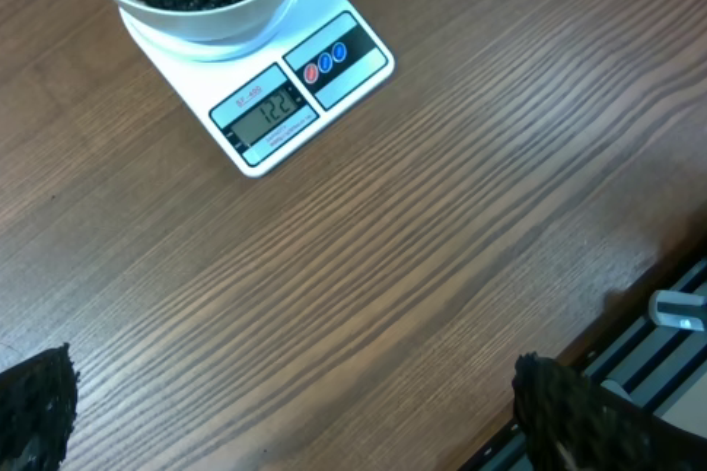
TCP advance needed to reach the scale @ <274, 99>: 29.5 cm
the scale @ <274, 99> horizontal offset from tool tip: Left: 2.4 cm
